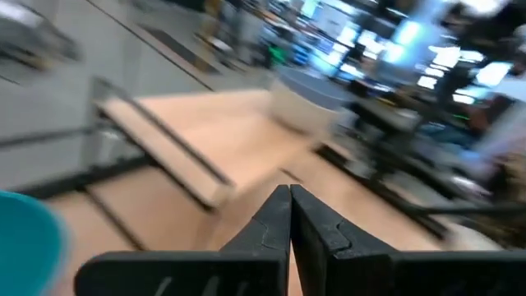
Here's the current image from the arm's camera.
The white bowl at pixel column 309, row 99 is roughly 0.135 m across.
Comparing the white bowl at pixel column 309, row 99 and the light-blue bowl at pixel column 34, row 239, the more distant object is the white bowl.
